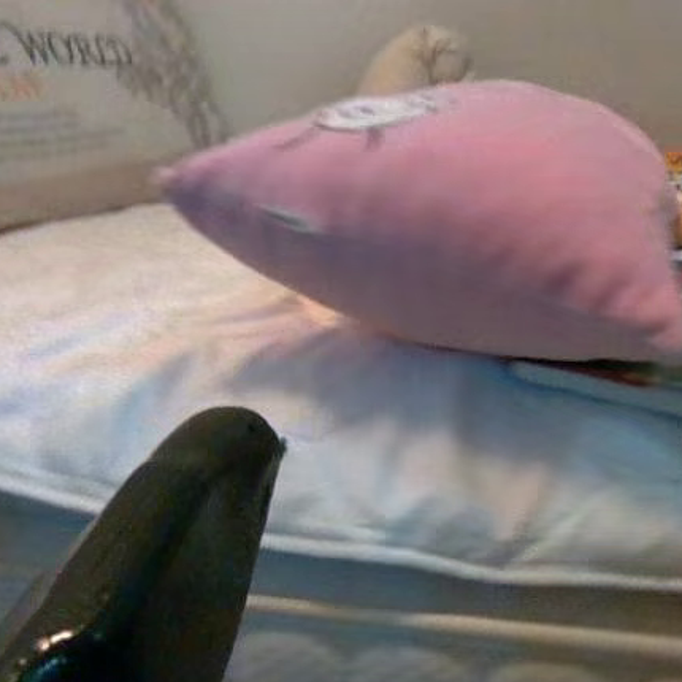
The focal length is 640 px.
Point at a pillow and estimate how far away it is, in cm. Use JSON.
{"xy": [494, 218], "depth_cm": 27.4}
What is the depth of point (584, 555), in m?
0.294
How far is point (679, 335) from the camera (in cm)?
26.3
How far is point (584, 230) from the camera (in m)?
0.268
